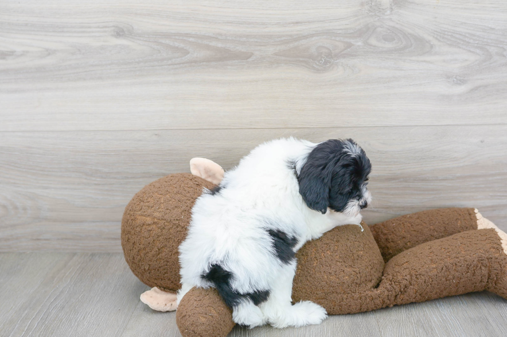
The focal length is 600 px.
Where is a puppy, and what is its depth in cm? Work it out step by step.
Position in the image: (272, 225)
Edge pixels: (179, 302), (346, 139)
Size in pixels = sqrt((346 - 179)**2 + (302 - 139)**2) = 233 px
Real size ~ 34.6 cm
Depth = focal length * real size / size in pixels = 600 * 34.6 / 233 = 89.1 cm
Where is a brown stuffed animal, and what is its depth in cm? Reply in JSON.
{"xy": [327, 258], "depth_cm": 94.8}
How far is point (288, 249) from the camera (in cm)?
89.5
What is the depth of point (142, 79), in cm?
106.4
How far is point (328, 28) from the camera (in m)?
1.03
